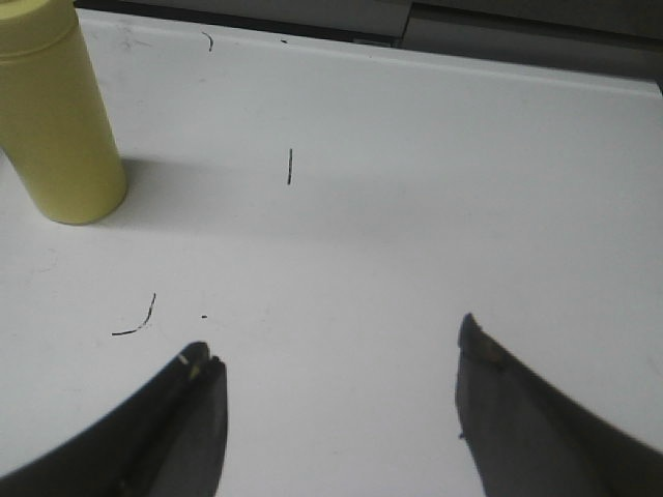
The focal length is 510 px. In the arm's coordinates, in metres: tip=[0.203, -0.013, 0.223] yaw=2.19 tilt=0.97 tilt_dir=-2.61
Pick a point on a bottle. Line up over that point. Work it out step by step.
Bottle: at (56, 135)
Where the gripper would land: below the picture
Offset right in the picture ≈ -0.146 m
Offset up in the picture ≈ 0.175 m
Picture right, in the arm's axes = (cos(yaw), sin(yaw)) = (cos(2.19), sin(2.19)) = (-0.580, 0.814)
Picture up, in the arm's axes = (-sin(yaw), cos(yaw)) = (-0.814, -0.580)
Move = offset right * picture right + offset up * picture up = -0.146 * (-0.580, 0.814) + 0.175 * (-0.814, -0.580) = (-0.058, -0.220) m
Goal = tip + move = (0.203, -0.013) + (-0.058, -0.220) = (0.145, -0.233) m
Length of the move = sqrt((-0.058)^2 + (-0.220)^2) = 0.228 m
Lined up before moving (within 0.02 m)? 0.228 >= 0.02, so no
